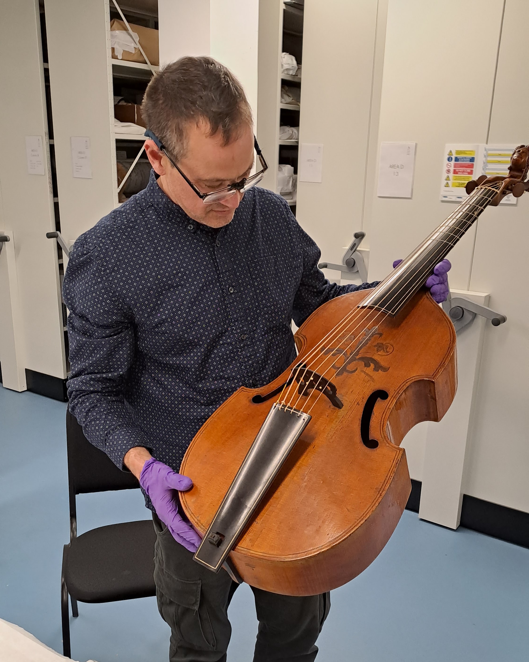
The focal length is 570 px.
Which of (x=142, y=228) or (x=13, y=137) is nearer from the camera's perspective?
(x=142, y=228)

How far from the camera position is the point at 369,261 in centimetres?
243

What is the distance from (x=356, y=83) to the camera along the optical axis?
108 inches

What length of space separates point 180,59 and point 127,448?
71 cm

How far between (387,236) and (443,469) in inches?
39.1

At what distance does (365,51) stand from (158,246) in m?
2.05

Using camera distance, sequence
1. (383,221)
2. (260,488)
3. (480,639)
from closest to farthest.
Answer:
(260,488), (480,639), (383,221)

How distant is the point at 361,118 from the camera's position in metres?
2.77

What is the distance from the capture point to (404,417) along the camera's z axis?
44.4 inches

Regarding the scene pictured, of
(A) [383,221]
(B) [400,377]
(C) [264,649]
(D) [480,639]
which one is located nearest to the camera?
(B) [400,377]

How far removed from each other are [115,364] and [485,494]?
1826mm

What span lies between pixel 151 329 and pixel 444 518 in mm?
1806

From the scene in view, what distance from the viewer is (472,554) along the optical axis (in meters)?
2.29

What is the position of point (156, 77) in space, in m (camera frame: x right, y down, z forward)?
(-0.19, -0.45, 1.02)

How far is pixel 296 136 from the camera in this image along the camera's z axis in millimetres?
3516

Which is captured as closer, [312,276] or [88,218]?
[312,276]

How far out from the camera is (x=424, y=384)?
1121mm

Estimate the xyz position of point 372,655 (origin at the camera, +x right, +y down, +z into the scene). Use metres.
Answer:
(0.34, 1.03, 1.82)

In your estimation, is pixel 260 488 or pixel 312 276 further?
pixel 312 276

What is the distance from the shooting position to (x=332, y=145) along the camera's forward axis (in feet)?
9.39

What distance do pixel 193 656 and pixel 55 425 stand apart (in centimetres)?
223

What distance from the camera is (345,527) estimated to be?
2.64 ft

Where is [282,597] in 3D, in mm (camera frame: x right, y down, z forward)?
(40, 578, 1245)
